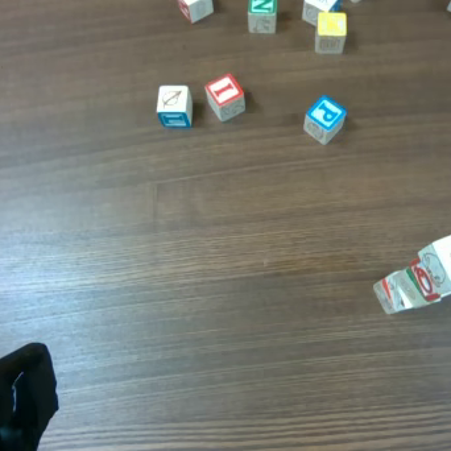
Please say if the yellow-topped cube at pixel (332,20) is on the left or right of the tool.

Right!

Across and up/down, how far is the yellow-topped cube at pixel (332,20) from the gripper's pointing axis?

It's 7.2 cm to the right and 5.8 cm up in the gripper's frame.

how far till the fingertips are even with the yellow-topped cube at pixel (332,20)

Roughly 42.9 cm ahead of the tips.

